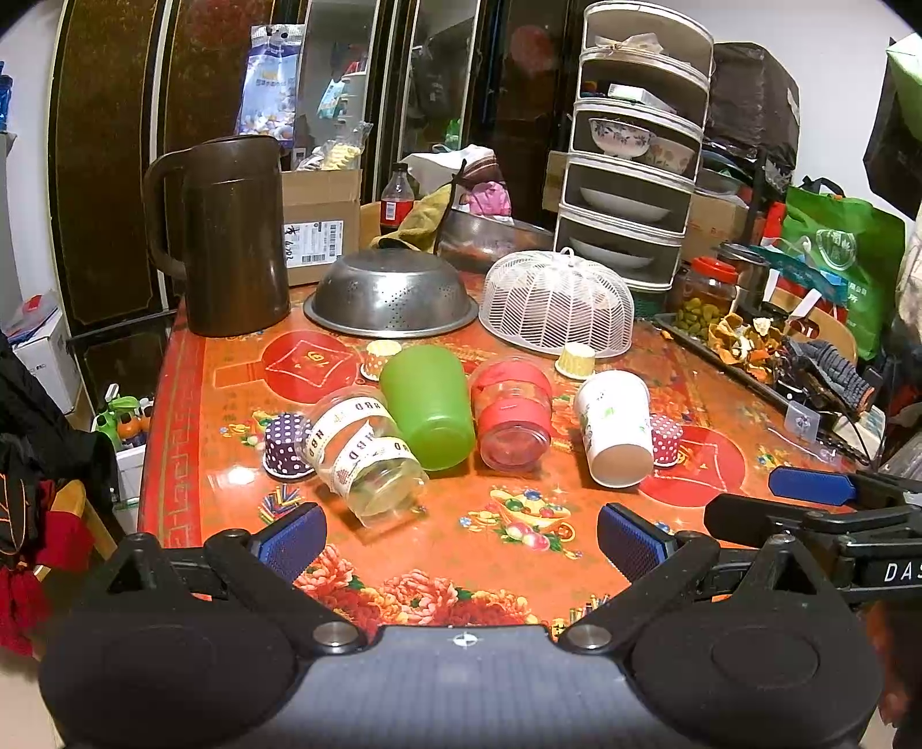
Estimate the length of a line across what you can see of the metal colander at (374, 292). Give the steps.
Actual span ≈ 21.3 cm
Opposite edges: (315, 292), (465, 292)
Apparent span = 465 − 315 = 150 px
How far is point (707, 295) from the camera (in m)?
0.586
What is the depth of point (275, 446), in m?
0.295
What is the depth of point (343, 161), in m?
0.626
